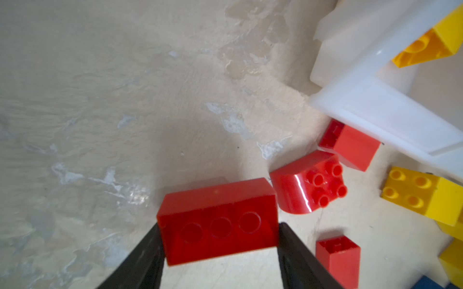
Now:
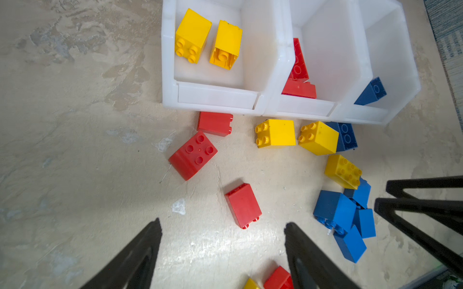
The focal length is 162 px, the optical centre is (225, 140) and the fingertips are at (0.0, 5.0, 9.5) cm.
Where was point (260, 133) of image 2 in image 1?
[404, 184]
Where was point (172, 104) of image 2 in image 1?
[330, 106]
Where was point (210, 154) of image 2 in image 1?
[339, 197]
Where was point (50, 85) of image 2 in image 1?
[151, 1]
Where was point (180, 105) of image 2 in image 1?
[341, 112]
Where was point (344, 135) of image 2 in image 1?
out of view
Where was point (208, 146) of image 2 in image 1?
[341, 184]
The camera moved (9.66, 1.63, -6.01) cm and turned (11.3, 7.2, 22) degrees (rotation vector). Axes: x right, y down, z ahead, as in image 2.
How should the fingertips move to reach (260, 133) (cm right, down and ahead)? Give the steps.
In image 1: (404, 184)
Lens distortion: small
Corrected for the turn = (404, 184) rotated by (-11.3, -7.2, -22) degrees = (377, 149)
Parallax in x = 377 - 260 = 117 px
Pixels from centre = 377 - 225 = 152 px
Depth = (focal length · move right - pixels from centre · move ahead) / parallax = (162 · 9.66 - 152 · (-6.01)) / 117 = (1564.92 - (-913.52)) / 117 = 2478.44 / 117 = 21.2 cm
Right of the camera = (x - centre x) · depth / focal length = (260 - 225) · 21.2 / 162 = 4.6 cm
Down from the camera = (y - centre y) · depth / focal length = (133 - 140) · 21.2 / 162 = -0.9 cm
From the fingertips = (right, down, depth) - fingertips = (4.6, -0.9, 21.2) - (0.0, 5.0, 9.5) = (4.6, -5.9, 11.7) cm
Would the fingertips close on that exact spot? no
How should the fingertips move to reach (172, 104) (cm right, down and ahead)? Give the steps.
In image 1: (330, 106)
Lens distortion: small
Corrected for the turn = (330, 106) rotated by (-11.3, -7.2, -22) degrees = (288, 110)
Parallax in x = 288 - 172 = 116 px
Pixels from centre = 288 - 225 = 63 px
Depth = (focal length · move right - pixels from centre · move ahead) / parallax = (162 · 9.66 - 63 · (-6.01)) / 116 = (1564.92 - (-378.63)) / 116 = 1943.55 / 116 = 16.8 cm
Right of the camera ≈ -5.4 cm
Down from the camera ≈ -3.5 cm
From the fingertips = (right, down, depth) - fingertips = (-5.4, -3.5, 16.8) - (0.0, 5.0, 9.5) = (-5.4, -8.5, 7.3) cm
Would the fingertips close on that exact spot? no
